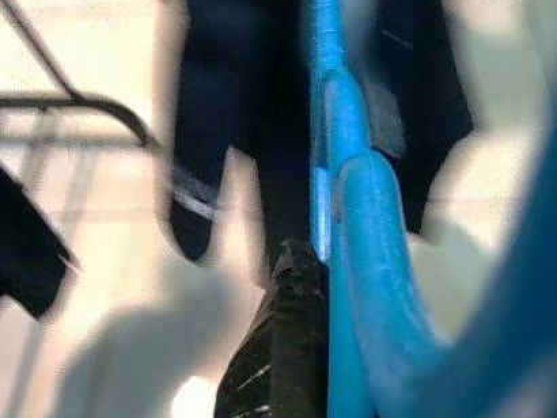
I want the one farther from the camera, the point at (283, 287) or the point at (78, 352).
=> point at (78, 352)
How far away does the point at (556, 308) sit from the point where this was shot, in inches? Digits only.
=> 2.0
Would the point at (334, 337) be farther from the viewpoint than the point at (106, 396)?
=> No.
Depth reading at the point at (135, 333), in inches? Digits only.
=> 32.5
